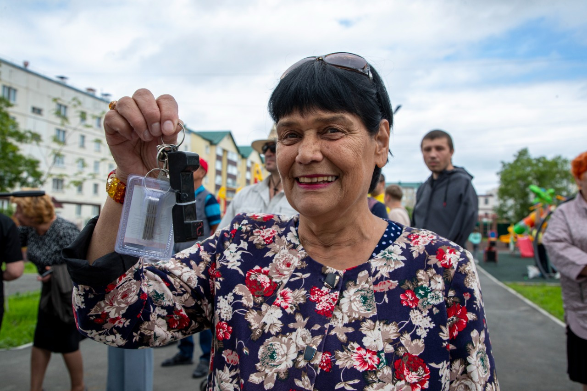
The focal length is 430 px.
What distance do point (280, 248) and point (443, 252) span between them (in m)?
0.59

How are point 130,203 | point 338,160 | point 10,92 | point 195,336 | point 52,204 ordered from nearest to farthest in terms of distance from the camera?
1. point 130,203
2. point 338,160
3. point 52,204
4. point 195,336
5. point 10,92

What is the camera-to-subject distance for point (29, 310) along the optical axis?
8.23 m

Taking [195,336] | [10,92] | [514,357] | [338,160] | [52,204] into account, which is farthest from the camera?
[10,92]

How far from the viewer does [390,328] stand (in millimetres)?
1410

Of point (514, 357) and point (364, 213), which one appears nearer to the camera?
point (364, 213)

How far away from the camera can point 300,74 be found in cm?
158

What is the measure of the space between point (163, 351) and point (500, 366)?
444 cm

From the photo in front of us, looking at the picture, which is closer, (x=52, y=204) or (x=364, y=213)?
(x=364, y=213)

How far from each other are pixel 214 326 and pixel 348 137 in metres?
0.85

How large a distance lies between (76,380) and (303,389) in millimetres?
3854

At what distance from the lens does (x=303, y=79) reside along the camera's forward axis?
154 cm

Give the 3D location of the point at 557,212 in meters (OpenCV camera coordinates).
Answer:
(2.42, 0.16, 3.93)

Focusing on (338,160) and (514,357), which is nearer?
(338,160)

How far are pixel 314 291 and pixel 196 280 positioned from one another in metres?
0.43

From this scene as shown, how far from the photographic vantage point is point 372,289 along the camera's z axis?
148 cm

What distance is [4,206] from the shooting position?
132 feet

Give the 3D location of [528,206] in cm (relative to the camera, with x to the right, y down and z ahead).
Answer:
(3192, 143, 5822)

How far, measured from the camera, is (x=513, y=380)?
4.89 metres

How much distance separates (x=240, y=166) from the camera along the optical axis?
73.7 meters

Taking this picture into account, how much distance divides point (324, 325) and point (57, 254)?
3738 mm

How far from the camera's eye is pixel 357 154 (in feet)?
5.08

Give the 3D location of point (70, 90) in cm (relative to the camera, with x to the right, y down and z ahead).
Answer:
(-2192, -1038, 4228)
